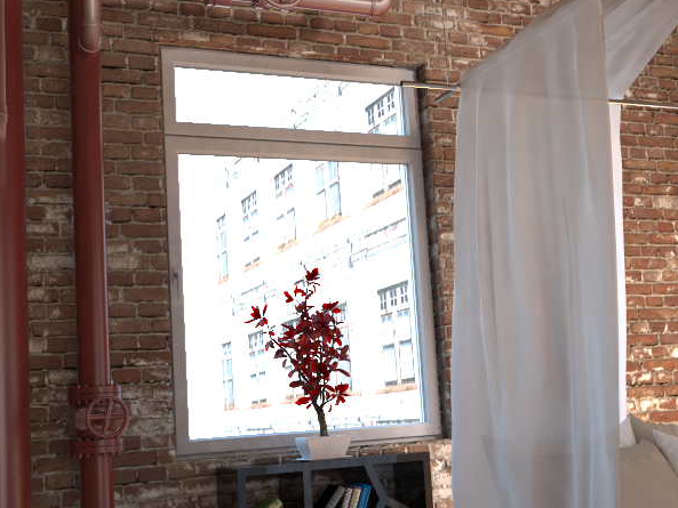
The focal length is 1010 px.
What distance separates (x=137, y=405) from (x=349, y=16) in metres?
2.06

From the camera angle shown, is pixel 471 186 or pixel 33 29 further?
pixel 33 29

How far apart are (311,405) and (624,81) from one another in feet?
6.34

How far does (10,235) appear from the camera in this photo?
12.3 feet

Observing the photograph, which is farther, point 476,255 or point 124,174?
point 124,174

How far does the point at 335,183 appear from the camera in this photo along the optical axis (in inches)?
186

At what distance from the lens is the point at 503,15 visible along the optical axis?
16.9 feet

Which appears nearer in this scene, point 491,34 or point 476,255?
point 476,255

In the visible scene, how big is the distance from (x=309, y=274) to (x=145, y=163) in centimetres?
83

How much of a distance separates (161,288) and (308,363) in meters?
0.69

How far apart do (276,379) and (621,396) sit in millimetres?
1569

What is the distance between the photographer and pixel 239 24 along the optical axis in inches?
180

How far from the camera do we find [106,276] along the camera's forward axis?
393cm

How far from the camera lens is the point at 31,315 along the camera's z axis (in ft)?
13.1

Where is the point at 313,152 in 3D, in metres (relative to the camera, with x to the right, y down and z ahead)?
(-0.12, -0.47, 4.67)

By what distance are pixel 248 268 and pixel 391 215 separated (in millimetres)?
766

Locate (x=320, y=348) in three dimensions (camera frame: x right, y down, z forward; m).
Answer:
(-0.07, 0.39, 4.18)

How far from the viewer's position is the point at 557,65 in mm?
2849

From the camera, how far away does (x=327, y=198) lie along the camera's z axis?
4.68 m

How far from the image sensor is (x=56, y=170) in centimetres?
414

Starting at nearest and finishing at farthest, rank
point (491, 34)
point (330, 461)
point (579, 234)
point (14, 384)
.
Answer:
point (579, 234) < point (14, 384) < point (330, 461) < point (491, 34)

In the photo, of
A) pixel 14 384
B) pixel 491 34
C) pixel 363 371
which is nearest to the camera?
pixel 14 384

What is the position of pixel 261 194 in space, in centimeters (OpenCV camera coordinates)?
(-35, -27, 456)
